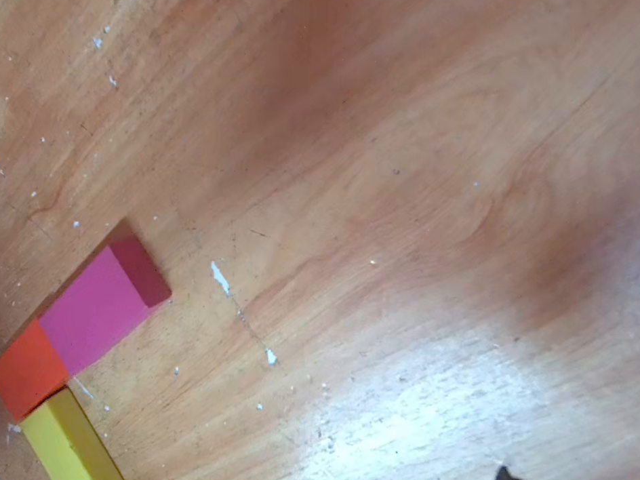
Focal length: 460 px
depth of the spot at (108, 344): 18.0 cm
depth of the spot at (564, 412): 13.6 cm
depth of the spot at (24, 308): 21.9 cm
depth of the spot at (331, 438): 16.7 cm
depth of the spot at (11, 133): 19.7 cm
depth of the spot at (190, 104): 15.9 cm
